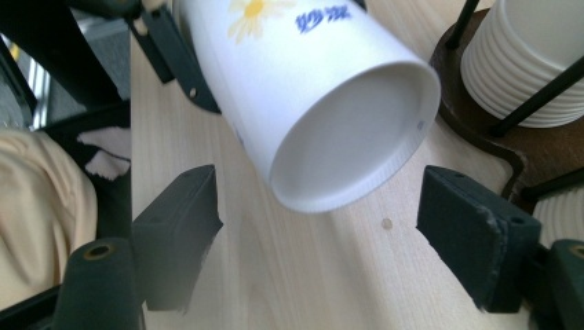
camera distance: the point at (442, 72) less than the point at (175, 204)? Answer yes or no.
no

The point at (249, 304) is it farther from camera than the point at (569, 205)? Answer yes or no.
yes

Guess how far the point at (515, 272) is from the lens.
approximately 6.5 centimeters

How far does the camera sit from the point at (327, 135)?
approximately 8.2 centimeters

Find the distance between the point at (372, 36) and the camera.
approximately 6.9 centimeters

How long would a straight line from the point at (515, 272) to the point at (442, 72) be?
approximately 15.3 centimeters

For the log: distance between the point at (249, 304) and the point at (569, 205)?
approximately 15.7 centimeters

